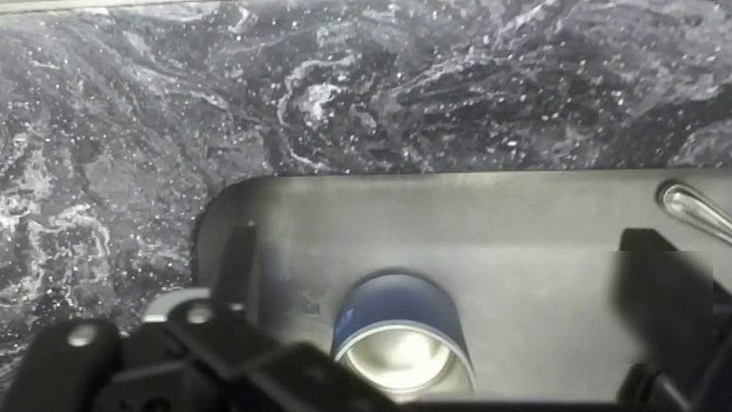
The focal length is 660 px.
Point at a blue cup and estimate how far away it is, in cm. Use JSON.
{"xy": [398, 293], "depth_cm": 44.0}
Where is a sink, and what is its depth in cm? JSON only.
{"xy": [526, 216], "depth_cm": 45.0}
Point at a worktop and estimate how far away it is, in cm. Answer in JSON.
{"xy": [443, 83], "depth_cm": 31.1}
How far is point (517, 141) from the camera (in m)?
0.31
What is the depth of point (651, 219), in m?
0.44
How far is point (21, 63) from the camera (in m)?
0.34
